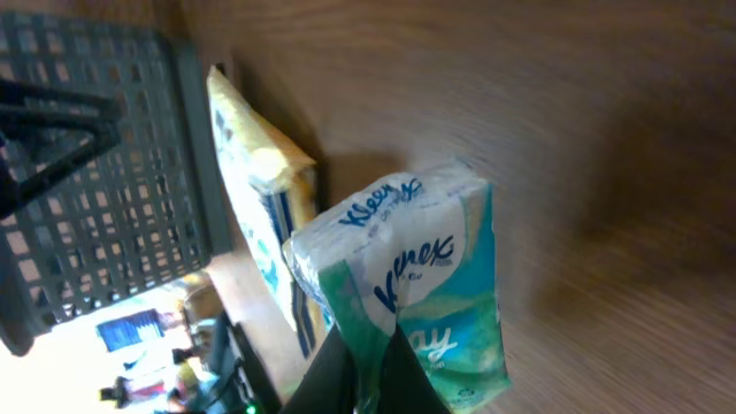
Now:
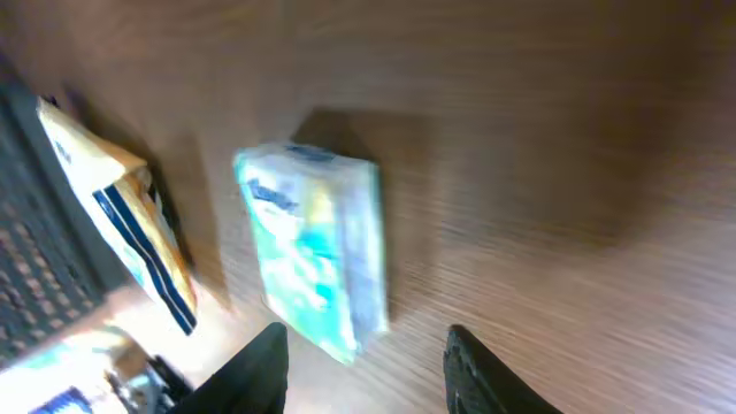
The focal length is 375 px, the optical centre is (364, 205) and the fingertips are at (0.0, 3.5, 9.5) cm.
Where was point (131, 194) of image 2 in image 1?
[298, 201]
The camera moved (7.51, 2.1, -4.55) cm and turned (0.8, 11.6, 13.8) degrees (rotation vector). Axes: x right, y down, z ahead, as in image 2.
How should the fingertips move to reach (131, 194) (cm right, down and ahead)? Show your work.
Match in image 1: (298, 201)
Lens distortion: small
Corrected for the turn = (298, 201) rotated by (-0.8, -11.6, -13.8) degrees = (218, 232)
Shift in x = 218 - 131 = 87 px
Pixels from centre = 218 - 364 = -146 px
Depth = (focal length * move right - pixels from centre * move ahead) / shift = (375 * 7.51 - (-146) * (-4.55)) / 87 = (2816.25 - 664.3) / 87 = 2151.95 / 87 = 24.7 cm
Right of the camera: about -15.5 cm
Down from the camera: about -0.7 cm
Offset = (right, down, depth) - fingertips = (-15.5, -0.7, 24.7) - (0.0, 3.5, 9.5) = (-15.5, -4.2, 15.2) cm
Would the fingertips close on that exact spot? no
